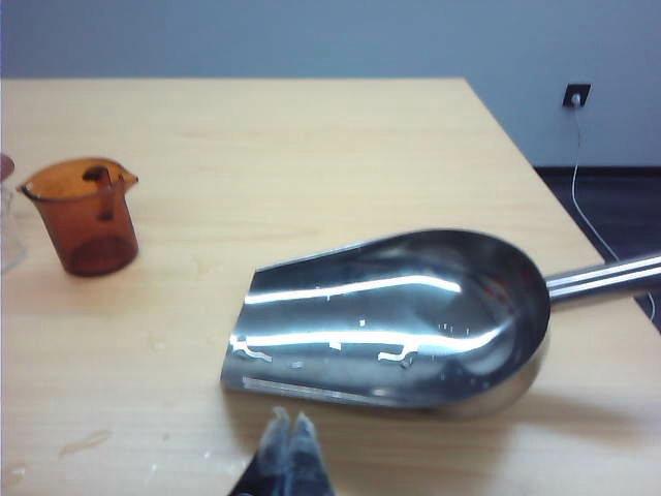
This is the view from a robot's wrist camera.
**Question:** For this image, determine the depth of the steel scoop at (403, 315). Report lengths in mm. Number only.
**Answer:** 262

**Question:** Work out how far the spot at pixel (541, 94) is from the camera's viewpoint. Report lengths in mm. Number only.
**Answer:** 1787

**Question:** the camera and the spot at pixel (476, 296) more than 640 mm apart?
**Answer:** no

**Question:** Is the spot at pixel (352, 299) nearer to the camera than the spot at pixel (123, 219), or the other way round?
**Answer:** spot at pixel (352, 299)

